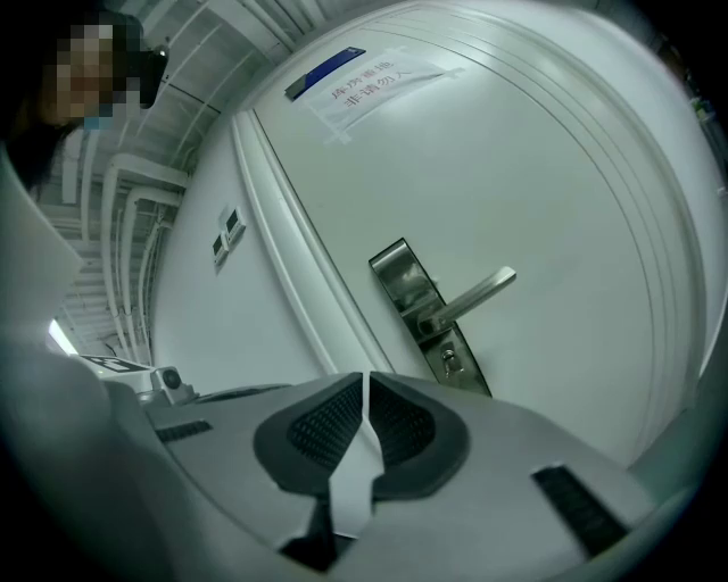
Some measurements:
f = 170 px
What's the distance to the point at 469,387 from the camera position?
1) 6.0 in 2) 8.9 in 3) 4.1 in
2
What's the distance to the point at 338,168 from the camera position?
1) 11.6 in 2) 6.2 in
1
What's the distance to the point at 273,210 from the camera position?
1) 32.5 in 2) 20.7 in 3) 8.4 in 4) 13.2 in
4
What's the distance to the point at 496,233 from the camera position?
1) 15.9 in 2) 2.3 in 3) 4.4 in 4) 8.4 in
4
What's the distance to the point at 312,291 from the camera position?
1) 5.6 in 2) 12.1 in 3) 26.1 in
2
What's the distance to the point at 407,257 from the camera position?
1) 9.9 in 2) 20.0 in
1
